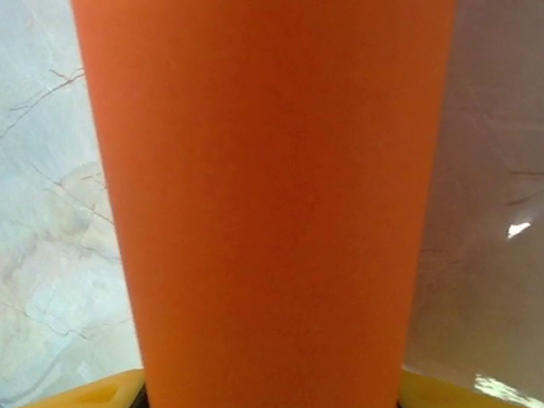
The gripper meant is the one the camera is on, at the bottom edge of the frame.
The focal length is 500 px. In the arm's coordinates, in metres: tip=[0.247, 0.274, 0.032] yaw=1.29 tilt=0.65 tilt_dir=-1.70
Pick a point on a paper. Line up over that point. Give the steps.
Paper: pixel (268, 190)
Spot straight below the gripper: (263, 393)
Gap right in the image ≈ 0.011 m
Gap up in the image ≈ 0.053 m
Image right, in the arm's axes = (cos(yaw), sin(yaw)) = (cos(1.29), sin(1.29)) = (0.277, 0.961)
Image up, in the arm's axes = (-sin(yaw), cos(yaw)) = (-0.961, 0.277)
Move = gap right * image right + gap up * image up = 0.011 * (0.277, 0.961) + 0.053 * (-0.961, 0.277) = (-0.048, 0.025) m
Target = tip + move = (0.247, 0.274) + (-0.048, 0.025) = (0.199, 0.299) m
Length of the move = sqrt((-0.048)^2 + 0.025^2) = 0.054 m
Lined up already (within 0.02 m)? 0.054 >= 0.02, so no
